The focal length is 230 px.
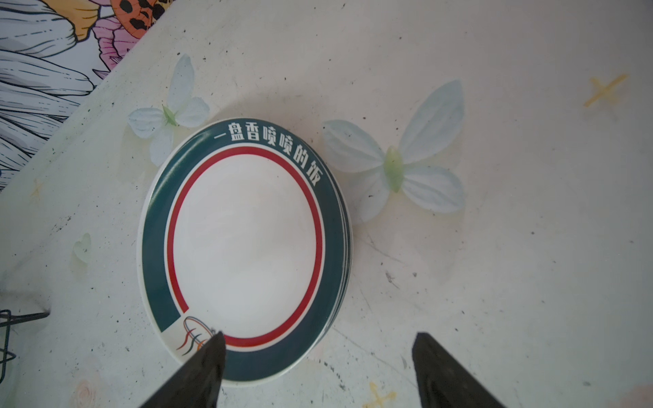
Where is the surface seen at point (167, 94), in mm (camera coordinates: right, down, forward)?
(-168, -126, 251)

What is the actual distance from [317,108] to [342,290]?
0.454 ft

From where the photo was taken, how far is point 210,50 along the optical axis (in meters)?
0.24

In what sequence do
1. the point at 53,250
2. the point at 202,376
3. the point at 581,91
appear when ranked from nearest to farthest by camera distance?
1. the point at 202,376
2. the point at 581,91
3. the point at 53,250

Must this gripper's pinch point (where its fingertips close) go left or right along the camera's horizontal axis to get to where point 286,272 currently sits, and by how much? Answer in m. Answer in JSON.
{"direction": "left", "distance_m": 0.024}

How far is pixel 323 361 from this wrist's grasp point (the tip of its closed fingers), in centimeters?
9.7

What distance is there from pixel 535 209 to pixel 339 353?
0.519 feet

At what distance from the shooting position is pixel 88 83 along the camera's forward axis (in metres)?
0.30

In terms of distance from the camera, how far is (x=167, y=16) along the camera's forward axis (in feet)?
0.86

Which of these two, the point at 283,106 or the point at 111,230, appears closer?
the point at 283,106

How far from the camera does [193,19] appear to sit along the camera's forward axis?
247 millimetres

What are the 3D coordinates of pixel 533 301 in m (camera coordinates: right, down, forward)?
(0.129, 0.048, 0.138)

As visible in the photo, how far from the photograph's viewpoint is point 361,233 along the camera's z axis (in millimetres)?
173

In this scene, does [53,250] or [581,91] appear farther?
[53,250]

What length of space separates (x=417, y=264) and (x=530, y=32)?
16.0cm

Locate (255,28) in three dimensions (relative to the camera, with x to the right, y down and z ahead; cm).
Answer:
(-6.2, -16.9, 22.0)

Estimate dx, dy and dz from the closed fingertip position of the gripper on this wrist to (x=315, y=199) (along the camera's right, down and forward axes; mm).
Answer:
(-2, -61, 60)

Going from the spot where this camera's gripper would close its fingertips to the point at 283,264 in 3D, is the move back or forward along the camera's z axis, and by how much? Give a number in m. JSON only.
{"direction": "forward", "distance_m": 0.079}

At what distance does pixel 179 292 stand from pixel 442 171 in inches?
8.86

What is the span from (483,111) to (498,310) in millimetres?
122

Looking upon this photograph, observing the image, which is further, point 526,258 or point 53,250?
point 53,250

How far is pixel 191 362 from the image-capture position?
0.251ft

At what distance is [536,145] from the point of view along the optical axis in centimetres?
14.3

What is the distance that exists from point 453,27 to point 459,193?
113 millimetres

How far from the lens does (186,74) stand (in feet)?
0.80

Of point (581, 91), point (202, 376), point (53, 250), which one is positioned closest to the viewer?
point (202, 376)

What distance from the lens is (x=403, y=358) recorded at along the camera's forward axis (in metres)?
0.16
